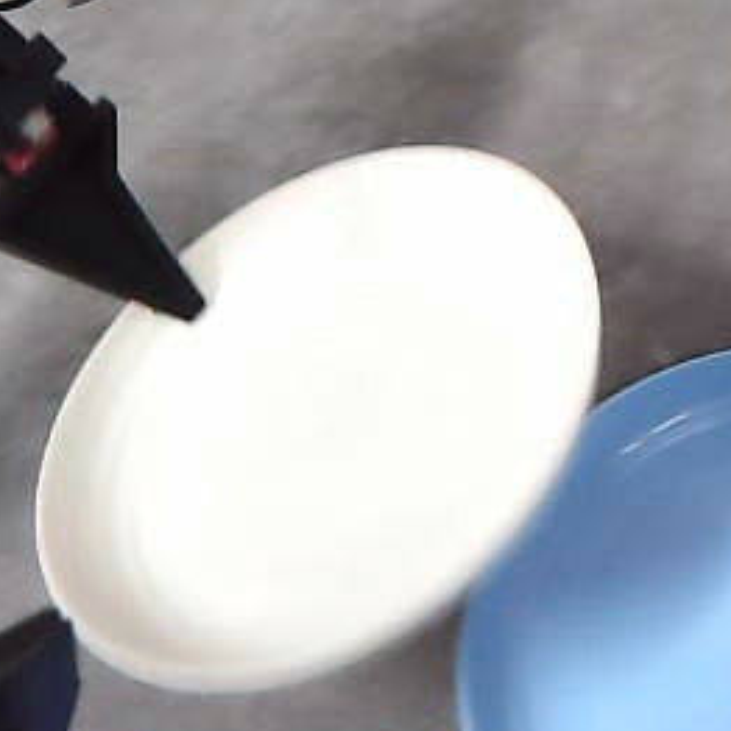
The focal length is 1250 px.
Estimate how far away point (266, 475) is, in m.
0.398
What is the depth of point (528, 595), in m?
0.432
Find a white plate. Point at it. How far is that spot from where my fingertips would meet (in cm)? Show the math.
Where the fingertips would meet: pixel (545, 646), depth ≈ 12.3 cm
White plate: pixel (280, 475), depth ≈ 39.6 cm
Ahead = object depth - fingertip depth = 39.6 - 12.3 = 27.3 cm
Right of the fingertips ≈ -8.1 cm
Down from the fingertips ≈ 1.2 cm
Straight-line distance = √(ahead² + right² + down²) = √(27.3² + (-8.1)² + 1.2²) = 28.5 cm
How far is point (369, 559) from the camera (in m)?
0.363
